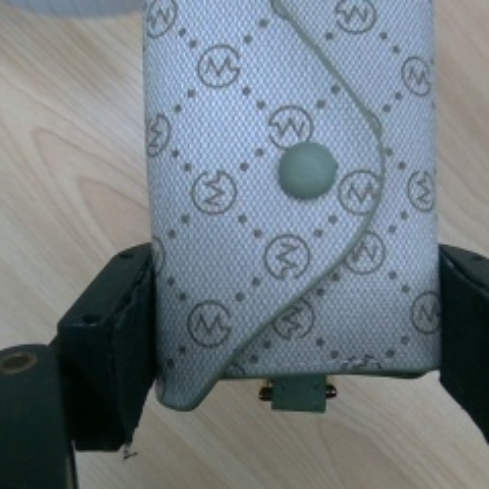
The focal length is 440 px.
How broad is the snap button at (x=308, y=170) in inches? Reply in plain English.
Around 0.4 inches across.
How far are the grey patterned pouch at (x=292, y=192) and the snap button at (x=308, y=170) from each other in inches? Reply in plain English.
It comes to 0.2 inches.
